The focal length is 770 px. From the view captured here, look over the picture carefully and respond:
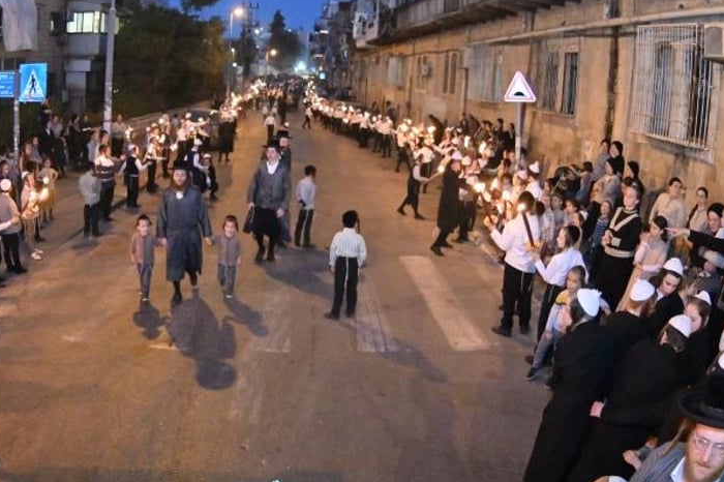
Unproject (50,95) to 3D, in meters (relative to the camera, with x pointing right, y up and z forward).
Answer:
(-14.06, 6.56, 33.01)

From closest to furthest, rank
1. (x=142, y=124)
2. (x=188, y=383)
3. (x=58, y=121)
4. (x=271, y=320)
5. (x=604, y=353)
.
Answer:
1. (x=604, y=353)
2. (x=188, y=383)
3. (x=271, y=320)
4. (x=58, y=121)
5. (x=142, y=124)

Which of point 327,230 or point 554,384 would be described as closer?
point 554,384

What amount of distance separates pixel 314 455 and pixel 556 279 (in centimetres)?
340

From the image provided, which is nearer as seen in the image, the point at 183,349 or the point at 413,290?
the point at 183,349

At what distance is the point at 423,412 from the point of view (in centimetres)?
726

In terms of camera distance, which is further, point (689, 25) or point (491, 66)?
point (491, 66)

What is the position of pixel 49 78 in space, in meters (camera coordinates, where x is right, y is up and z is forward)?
(-13.90, 7.25, 32.50)

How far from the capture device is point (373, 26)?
153 ft

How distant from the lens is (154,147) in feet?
61.3

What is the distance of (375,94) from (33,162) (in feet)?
135

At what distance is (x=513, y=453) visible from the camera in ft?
21.7

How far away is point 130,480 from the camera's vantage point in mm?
5717

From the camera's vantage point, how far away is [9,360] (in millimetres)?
7746

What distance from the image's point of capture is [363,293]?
10910 mm

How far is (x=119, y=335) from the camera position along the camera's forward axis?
866cm

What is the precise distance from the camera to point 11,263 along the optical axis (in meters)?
10.9

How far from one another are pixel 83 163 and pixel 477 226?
12.7 meters

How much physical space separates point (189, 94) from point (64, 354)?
1438 inches

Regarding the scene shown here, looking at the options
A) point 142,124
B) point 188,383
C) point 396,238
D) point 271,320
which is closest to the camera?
point 188,383

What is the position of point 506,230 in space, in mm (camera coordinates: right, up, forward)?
(1669, 136, 9241)

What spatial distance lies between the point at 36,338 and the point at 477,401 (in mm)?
4867

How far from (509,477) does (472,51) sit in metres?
23.7
